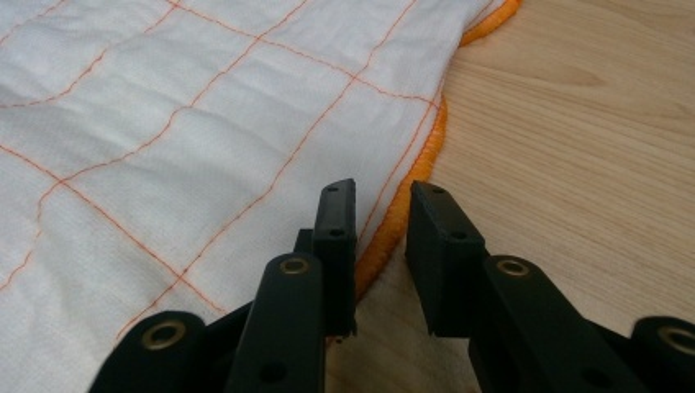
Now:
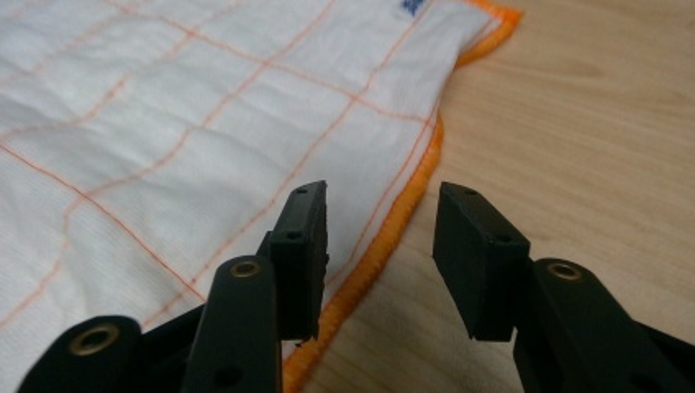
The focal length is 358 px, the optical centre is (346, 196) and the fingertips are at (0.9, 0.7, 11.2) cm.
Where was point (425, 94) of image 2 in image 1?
[429, 73]
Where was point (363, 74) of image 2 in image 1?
[362, 52]
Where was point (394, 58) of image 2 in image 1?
[395, 35]
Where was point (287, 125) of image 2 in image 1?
[283, 105]
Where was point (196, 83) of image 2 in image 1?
[183, 59]
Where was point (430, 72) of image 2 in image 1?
[434, 50]
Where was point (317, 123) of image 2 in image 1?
[314, 103]
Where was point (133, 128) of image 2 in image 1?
[115, 107]
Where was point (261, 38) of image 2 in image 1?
[253, 12]
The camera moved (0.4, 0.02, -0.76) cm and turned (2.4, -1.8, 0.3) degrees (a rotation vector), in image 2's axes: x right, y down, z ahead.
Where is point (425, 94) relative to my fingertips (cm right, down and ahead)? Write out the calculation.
Same point in image 1: (429, 73)
Lens distortion: small
Corrected for the turn = (429, 73) rotated by (-2.4, 1.8, -0.3) degrees = (439, 88)
Parallax in x = 439 - 425 = 14 px
Pixels from centre = 439 - 346 = 93 px
Depth = (focal length * move right - pixels from centre * move ahead) / parallax = (358 * 0.4 - 93 * (-0.76)) / 14 = (143.2 - (-70.68)) / 14 = 213.88 / 14 = 15.3 cm
Right of the camera = (x - centre x) * depth / focal length = (425 - 346) * 15.3 / 358 = 3.4 cm
Down from the camera = (y - centre y) * depth / focal length = (94 - 196) * 15.3 / 358 = -4.4 cm
Offset = (right, down, depth) - fingertips = (3.4, -4.4, 15.3) - (0.9, 0.7, 11.2) = (2.5, -5.1, 4.1) cm
Between the fingers? no
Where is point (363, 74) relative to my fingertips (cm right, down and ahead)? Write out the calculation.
Same point in image 1: (362, 52)
Lens distortion: small, but there's too little parallax to triangulate reliably
Depth ~ 15.0 cm
Right of the camera = (x - centre x) * depth / focal length = (363 - 346) * 15.0 / 358 = 0.7 cm
Down from the camera = (y - centre y) * depth / focal length = (74 - 196) * 15.0 / 358 = -5.1 cm
Offset = (right, down, depth) - fingertips = (0.7, -5.1, 15.0) - (0.9, 0.7, 11.2) = (-0.2, -5.8, 3.8) cm
Between the fingers? no
